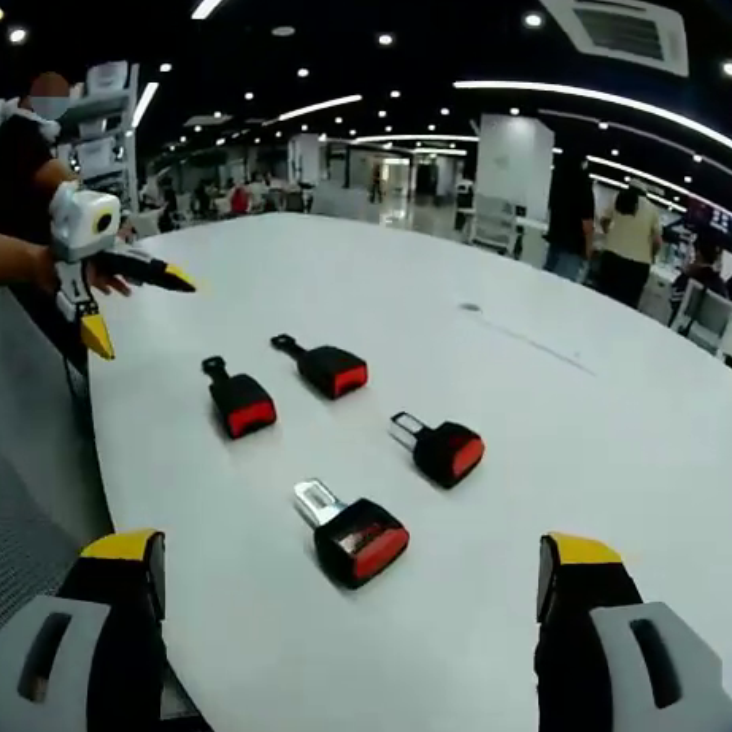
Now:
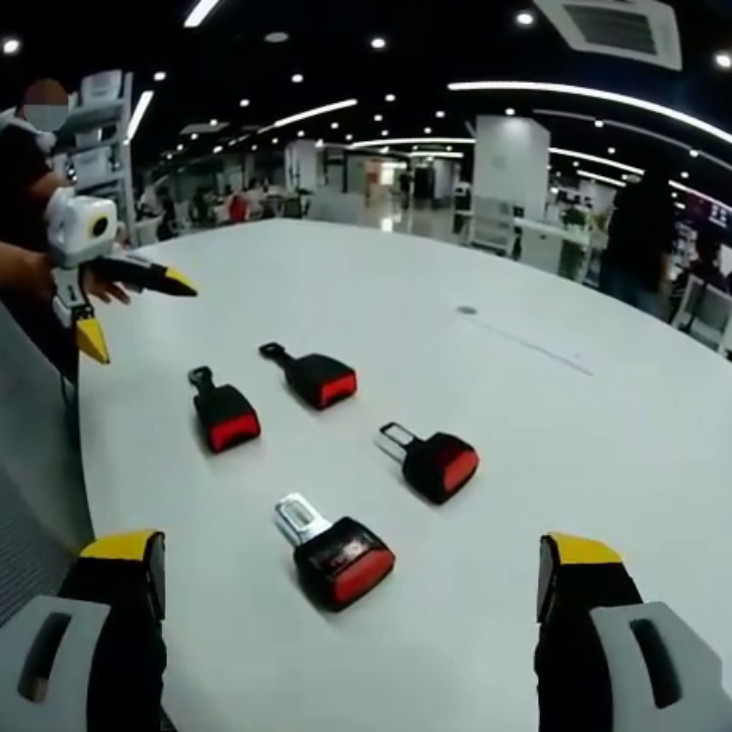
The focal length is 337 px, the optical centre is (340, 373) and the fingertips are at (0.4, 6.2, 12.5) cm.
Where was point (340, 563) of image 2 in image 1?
[359, 541]
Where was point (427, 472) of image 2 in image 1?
[437, 459]
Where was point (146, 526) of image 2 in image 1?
[149, 523]
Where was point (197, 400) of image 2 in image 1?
[213, 388]
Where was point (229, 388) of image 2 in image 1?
[244, 377]
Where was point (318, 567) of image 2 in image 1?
[338, 546]
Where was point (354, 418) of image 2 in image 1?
[366, 407]
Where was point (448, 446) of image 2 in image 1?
[456, 435]
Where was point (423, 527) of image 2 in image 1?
[433, 510]
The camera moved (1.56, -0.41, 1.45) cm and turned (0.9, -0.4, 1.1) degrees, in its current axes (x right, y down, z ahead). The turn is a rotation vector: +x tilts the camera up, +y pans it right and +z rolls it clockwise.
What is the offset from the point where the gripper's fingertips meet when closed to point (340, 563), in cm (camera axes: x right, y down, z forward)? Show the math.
In image 1: (359, 541)
Lens distortion: too large to triangulate
Depth ≈ 17.6 cm
Right of the camera ≈ 0.0 cm
Down from the camera ≈ 11.1 cm
From the fingertips = (right, down, depth) − fingertips = (0.0, 11.1, 17.6) − (0.4, 6.2, 12.5) = (-0.4, 4.9, 5.1) cm
Between the fingers? no
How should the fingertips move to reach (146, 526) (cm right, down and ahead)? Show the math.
In image 1: (149, 523)
Lens distortion: too large to triangulate
Depth ≈ 21.5 cm
Right of the camera ≈ -15.4 cm
Down from the camera ≈ 12.1 cm
From the fingertips = (right, down, depth) − fingertips = (-15.4, 12.1, 21.5) − (0.4, 6.2, 12.5) = (-15.8, 5.9, 9.0) cm
Between the fingers? no
